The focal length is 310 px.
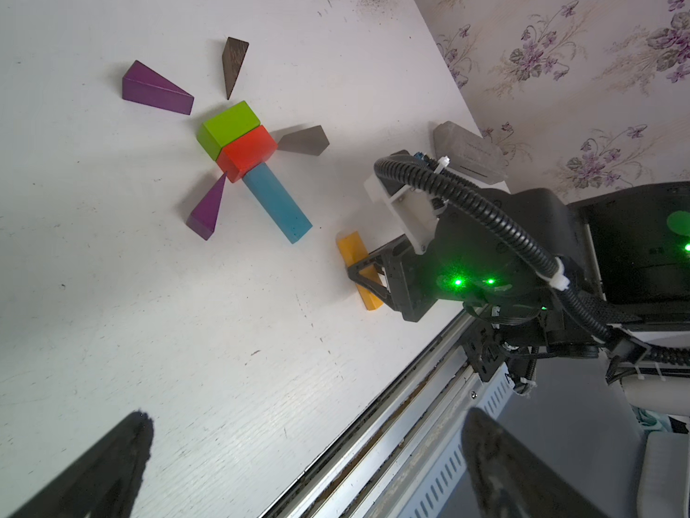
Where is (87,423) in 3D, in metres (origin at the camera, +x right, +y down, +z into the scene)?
(-0.195, 0.116, 0.221)

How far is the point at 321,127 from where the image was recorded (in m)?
0.390

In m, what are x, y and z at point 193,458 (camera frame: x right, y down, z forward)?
(-0.129, 0.157, 0.258)

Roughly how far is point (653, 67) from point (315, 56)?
55.4 centimetres

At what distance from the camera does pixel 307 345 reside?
1.124ft

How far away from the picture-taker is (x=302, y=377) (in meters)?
0.332

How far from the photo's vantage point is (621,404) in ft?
2.380

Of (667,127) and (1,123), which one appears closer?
(1,123)

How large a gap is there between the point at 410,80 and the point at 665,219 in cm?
46.7

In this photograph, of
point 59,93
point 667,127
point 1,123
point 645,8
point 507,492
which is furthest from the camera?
point 667,127

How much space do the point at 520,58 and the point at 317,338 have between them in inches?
26.64

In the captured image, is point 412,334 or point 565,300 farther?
point 412,334

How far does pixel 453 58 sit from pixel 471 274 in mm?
699

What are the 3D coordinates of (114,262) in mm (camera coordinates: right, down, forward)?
(-200, 3, 251)

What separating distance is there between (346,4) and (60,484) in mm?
656

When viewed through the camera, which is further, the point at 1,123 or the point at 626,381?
the point at 626,381

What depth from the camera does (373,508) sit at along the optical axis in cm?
34.4

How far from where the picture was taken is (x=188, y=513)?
0.815 feet

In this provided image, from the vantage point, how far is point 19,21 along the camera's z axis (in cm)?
24.4

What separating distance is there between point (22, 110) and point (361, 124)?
0.390m

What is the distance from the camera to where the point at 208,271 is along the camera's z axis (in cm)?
29.7

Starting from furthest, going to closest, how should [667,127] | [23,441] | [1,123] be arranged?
[667,127]
[1,123]
[23,441]

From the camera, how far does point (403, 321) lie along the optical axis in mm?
433
